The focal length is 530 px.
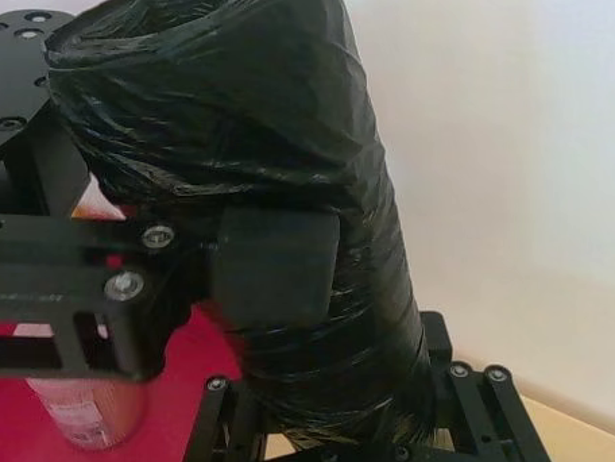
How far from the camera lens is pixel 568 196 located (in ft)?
0.62

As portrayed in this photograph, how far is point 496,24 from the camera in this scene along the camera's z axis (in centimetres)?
16.7

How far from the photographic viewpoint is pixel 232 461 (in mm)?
122

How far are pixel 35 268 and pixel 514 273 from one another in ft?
0.63

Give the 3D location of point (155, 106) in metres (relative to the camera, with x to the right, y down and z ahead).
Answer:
(-0.023, -0.019, 0.079)

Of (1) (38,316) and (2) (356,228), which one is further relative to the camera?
(2) (356,228)

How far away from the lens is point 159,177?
87 mm

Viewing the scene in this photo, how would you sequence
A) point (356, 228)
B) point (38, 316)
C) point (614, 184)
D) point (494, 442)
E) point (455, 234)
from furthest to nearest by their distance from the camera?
1. point (455, 234)
2. point (614, 184)
3. point (494, 442)
4. point (356, 228)
5. point (38, 316)

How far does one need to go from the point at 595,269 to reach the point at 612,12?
0.10 metres

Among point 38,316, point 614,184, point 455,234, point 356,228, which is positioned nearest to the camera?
point 38,316

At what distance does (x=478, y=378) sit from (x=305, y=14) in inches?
4.19

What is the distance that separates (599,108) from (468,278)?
9.6cm

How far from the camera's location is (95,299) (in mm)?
76

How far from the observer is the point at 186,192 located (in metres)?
0.09

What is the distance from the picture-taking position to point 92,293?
77 millimetres

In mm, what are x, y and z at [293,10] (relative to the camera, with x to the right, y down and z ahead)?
(-2, -33, 79)

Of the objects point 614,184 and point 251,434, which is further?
point 614,184

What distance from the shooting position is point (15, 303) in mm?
77

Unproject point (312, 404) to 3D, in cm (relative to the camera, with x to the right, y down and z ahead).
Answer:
(0.1, 3.9, 11.9)

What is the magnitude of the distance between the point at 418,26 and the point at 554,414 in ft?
0.60

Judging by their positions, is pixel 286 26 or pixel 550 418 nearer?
pixel 286 26

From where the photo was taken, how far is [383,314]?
4.38 inches
